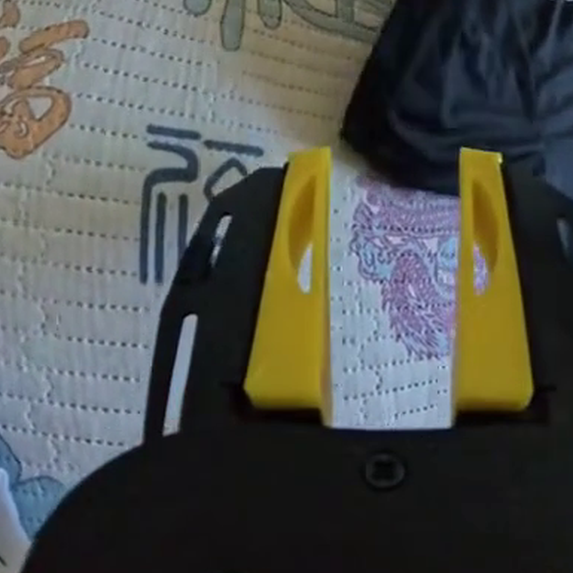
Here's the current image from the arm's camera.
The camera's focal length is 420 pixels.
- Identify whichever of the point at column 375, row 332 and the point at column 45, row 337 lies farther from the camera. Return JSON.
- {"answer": "point at column 375, row 332"}
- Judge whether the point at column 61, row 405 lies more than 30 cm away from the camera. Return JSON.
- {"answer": false}
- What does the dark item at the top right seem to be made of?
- It seems to be made of soft, slightly shiny fabric.
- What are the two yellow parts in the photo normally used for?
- Gripping objects
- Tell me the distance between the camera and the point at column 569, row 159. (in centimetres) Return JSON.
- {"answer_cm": 28.5}
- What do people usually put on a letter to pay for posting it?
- A postage stamp
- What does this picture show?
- A black gripper with two yellow fingers is held over a pale quilted fabric with printed designs, with a dark, crumpled item lying near the top right.
